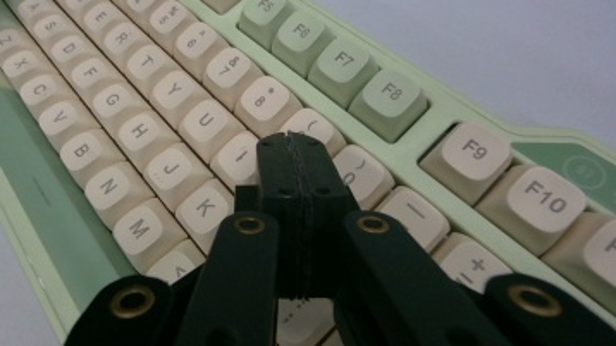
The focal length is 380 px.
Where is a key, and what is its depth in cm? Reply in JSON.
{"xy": [534, 203], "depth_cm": 9.3}
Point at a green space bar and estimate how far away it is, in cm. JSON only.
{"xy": [88, 259], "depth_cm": 11.2}
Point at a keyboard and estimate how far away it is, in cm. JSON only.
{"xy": [136, 55], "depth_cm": 14.6}
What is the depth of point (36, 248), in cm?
12.1
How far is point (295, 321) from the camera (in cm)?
7.7
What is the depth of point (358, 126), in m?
0.120
